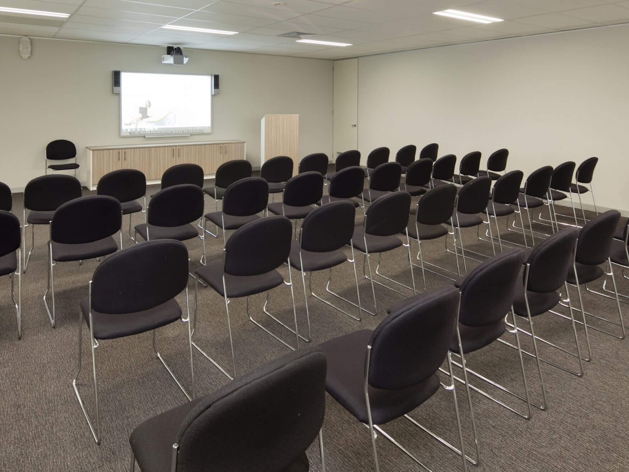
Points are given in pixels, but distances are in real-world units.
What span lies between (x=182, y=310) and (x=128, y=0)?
4269 millimetres

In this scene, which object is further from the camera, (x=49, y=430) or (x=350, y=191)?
(x=350, y=191)

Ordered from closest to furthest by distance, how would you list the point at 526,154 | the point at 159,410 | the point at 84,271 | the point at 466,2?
the point at 159,410, the point at 84,271, the point at 466,2, the point at 526,154

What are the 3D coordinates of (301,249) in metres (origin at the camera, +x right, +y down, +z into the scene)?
(-0.10, 0.10, 3.80)

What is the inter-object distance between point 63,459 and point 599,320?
158 inches

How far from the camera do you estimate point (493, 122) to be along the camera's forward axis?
953 cm

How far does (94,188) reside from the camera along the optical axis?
1003cm

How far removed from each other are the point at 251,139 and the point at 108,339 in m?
10.2

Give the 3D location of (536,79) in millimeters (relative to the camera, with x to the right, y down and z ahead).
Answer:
(3859, -2721, 8696)

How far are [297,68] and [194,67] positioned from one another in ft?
9.65

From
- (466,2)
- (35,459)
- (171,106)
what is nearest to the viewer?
(35,459)

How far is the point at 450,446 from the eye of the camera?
102 inches

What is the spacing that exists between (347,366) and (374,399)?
26 centimetres

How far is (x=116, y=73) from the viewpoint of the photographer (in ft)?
33.2

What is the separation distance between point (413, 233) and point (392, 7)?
3.29 metres

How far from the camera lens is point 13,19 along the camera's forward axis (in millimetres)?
7220

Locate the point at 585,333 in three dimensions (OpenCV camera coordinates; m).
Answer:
(1.87, 0.67, 3.49)

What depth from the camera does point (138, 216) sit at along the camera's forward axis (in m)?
7.40

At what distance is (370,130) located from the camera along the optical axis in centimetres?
1260

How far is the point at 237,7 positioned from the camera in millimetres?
6312

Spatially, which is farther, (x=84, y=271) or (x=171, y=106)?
(x=171, y=106)

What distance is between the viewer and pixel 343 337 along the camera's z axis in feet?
8.55
